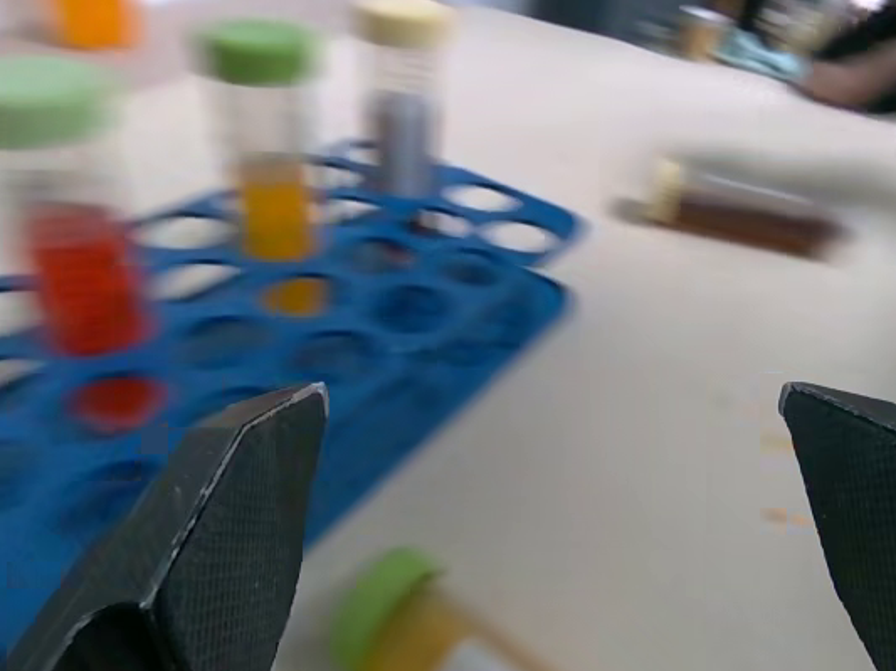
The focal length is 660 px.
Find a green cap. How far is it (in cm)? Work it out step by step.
Location: (399, 572)
Edges: (334, 662), (417, 550)
Size in pixels = sqrt((417 - 334)**2 + (662 - 550)**2) = 139 px
True size ~ 3.4 cm
Depth = focal length * true size / size in pixels = 660 * 3.4 / 139 = 16.1 cm
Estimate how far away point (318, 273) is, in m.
0.238
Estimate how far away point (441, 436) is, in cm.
23.8
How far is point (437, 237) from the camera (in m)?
0.264
